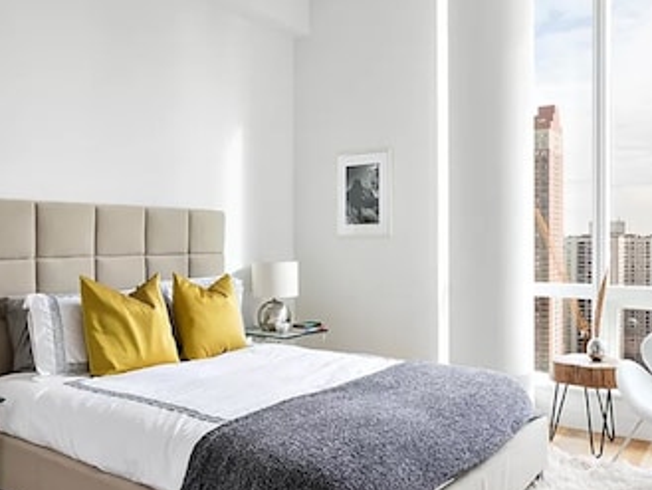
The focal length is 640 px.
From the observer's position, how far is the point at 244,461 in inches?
72.2

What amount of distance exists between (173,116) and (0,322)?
168 cm

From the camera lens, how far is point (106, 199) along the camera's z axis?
12.1 ft

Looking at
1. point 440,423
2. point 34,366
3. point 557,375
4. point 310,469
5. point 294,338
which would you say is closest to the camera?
point 310,469

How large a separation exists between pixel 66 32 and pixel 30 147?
678 millimetres

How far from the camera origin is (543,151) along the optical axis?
418 centimetres

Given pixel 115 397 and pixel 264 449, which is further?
pixel 115 397

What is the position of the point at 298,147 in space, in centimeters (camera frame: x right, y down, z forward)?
(-22, -76, 501)

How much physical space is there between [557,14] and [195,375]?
10.7 feet

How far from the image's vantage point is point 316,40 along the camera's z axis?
4.91 metres

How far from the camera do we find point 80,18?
3540 mm

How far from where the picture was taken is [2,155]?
3.19 m

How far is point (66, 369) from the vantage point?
2.96 metres

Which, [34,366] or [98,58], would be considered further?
[98,58]

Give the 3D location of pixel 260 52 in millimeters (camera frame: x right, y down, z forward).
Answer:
(-484, -1421, 4740)

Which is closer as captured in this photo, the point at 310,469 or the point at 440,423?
the point at 310,469

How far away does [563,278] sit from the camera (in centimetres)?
410

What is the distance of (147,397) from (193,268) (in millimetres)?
1754

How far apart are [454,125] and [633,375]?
1695 mm

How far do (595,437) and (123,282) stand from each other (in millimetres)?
2893

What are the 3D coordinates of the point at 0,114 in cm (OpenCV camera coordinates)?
(-161, -65, 318)

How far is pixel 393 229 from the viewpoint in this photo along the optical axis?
4509 millimetres

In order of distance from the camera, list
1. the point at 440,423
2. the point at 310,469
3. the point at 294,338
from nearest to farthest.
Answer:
the point at 310,469
the point at 440,423
the point at 294,338
